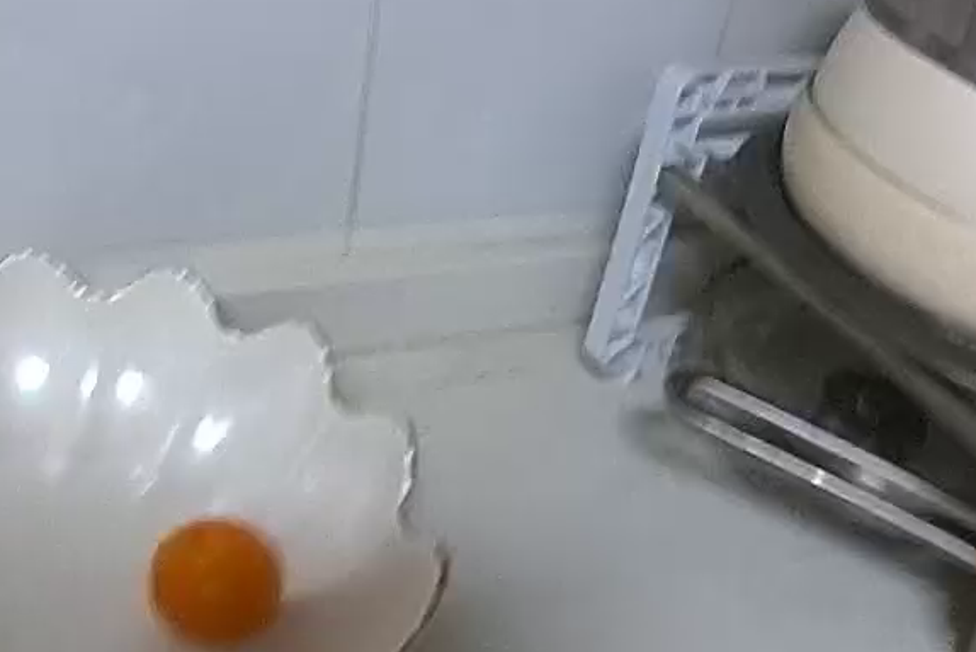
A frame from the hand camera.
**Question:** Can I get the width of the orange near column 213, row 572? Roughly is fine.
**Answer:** 4 cm wide.

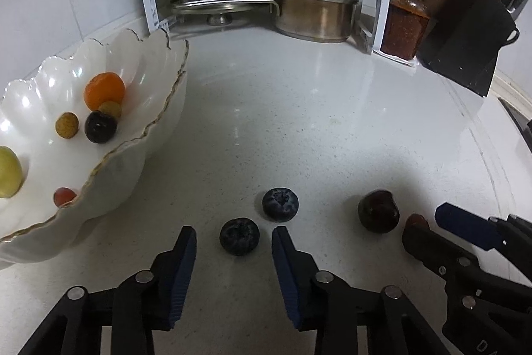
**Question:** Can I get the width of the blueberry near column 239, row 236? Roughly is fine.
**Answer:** 2 cm wide.

